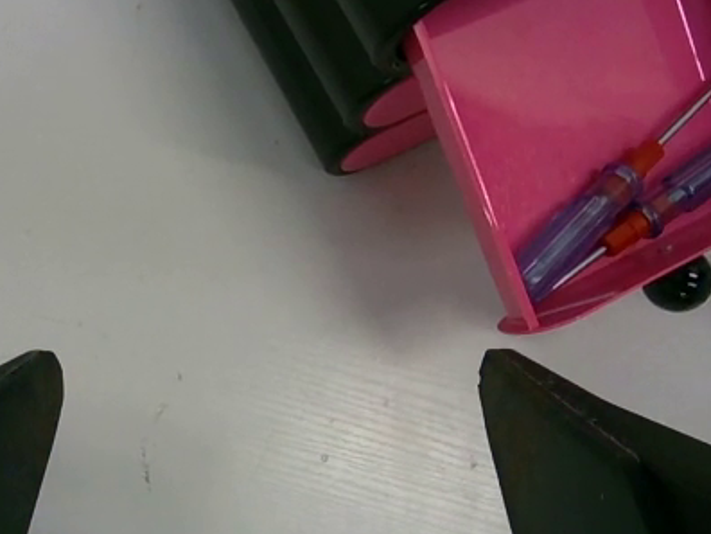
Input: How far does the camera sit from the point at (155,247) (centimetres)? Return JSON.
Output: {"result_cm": 39.6}
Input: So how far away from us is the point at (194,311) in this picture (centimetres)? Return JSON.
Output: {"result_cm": 39.1}
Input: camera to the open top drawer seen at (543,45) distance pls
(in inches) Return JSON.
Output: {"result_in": 12.8}
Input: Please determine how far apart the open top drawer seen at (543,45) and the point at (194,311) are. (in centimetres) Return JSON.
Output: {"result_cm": 22.5}
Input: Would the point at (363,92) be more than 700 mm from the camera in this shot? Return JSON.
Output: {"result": false}
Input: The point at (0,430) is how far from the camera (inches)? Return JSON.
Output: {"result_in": 4.5}
